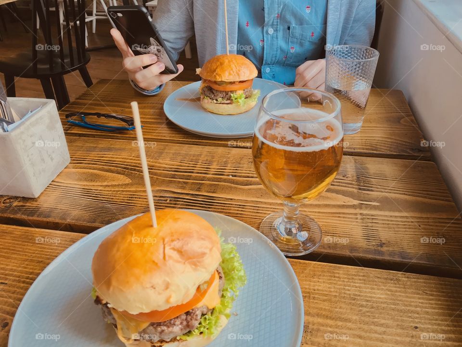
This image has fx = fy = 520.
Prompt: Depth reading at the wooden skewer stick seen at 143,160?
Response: The camera is 0.424 m from the wooden skewer stick seen at 143,160.

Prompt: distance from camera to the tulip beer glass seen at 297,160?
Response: Approximately 0.512 m.

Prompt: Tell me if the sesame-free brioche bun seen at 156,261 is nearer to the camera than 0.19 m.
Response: No.

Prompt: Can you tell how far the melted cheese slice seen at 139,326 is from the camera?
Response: That's 0.455 m.

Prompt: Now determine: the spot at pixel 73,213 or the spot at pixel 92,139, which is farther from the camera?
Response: the spot at pixel 92,139

